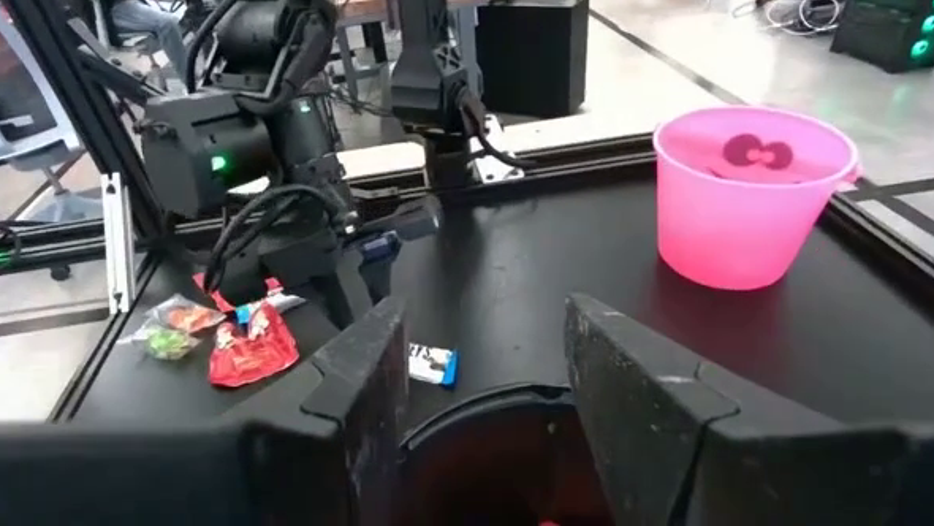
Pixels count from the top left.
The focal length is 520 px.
Question for the scene: gripper goes 20 centimeters ahead in its facing direction — is the pink basket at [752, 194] still beyond it? Reply YES or NO.
YES.
How far must the arm move sideways so the gripper is aligned with the pink basket?
Right by 22.4 centimeters.
